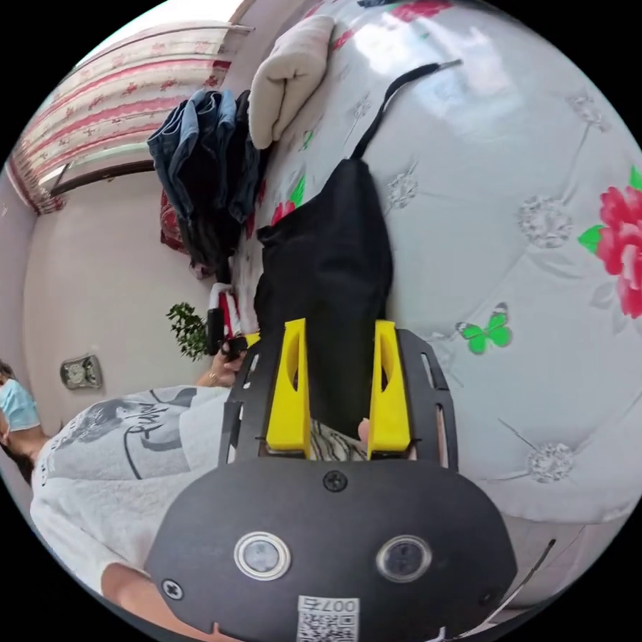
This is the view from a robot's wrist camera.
For this image, determine the depth of the spot at column 448, row 231. Reply in plain English. Somewhere near 11.6 centimeters.
Let me know the depth of the spot at column 154, row 375. Reply in plain English. 121.7 centimeters.
how much further is the spot at column 245, row 247 than the spot at column 412, row 424 from the cam
Reply in plain English. The spot at column 245, row 247 is farther by 71.3 centimeters.
how far away is the spot at column 271, row 440 from the camera in this shot
Reply in plain English. Maybe 5.9 centimeters.
